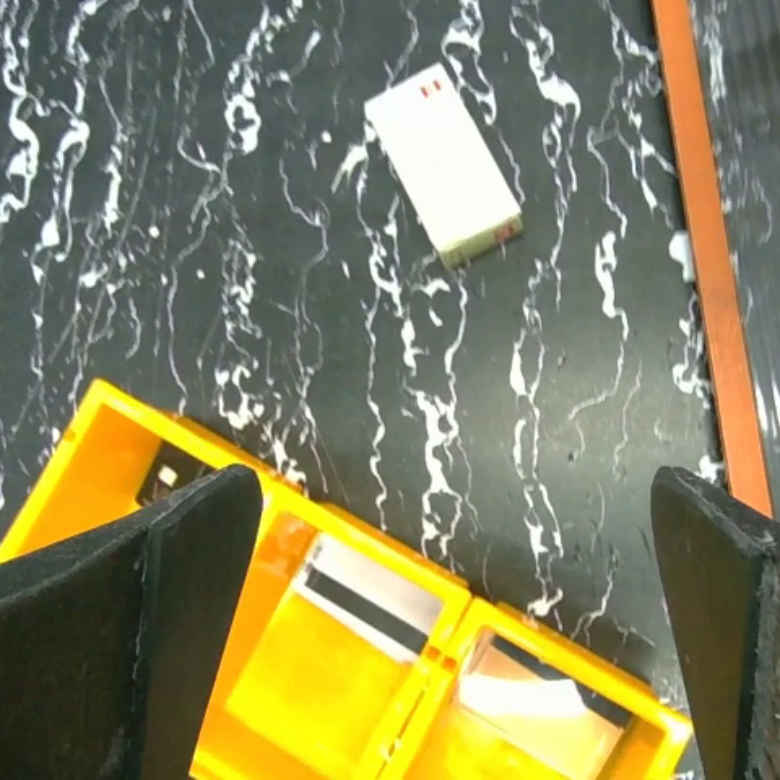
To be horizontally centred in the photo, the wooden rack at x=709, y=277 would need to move left.
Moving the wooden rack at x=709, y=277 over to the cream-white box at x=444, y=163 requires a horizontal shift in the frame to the left.
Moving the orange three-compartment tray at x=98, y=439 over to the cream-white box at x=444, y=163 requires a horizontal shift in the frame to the right.
